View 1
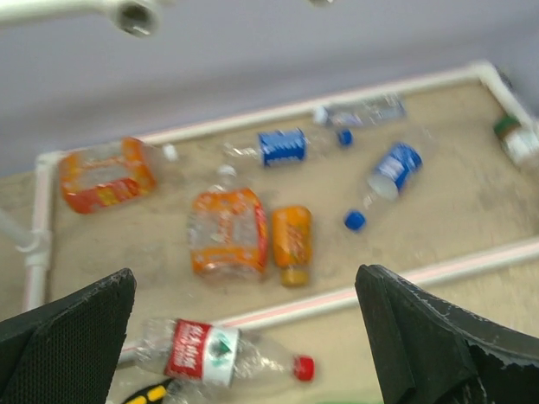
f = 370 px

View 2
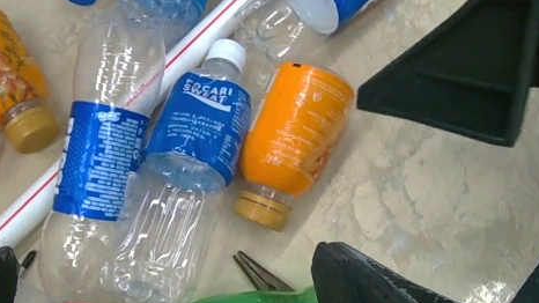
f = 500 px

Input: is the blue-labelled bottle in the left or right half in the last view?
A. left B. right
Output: A.
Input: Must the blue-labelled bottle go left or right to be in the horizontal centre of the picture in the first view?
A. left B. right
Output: A.
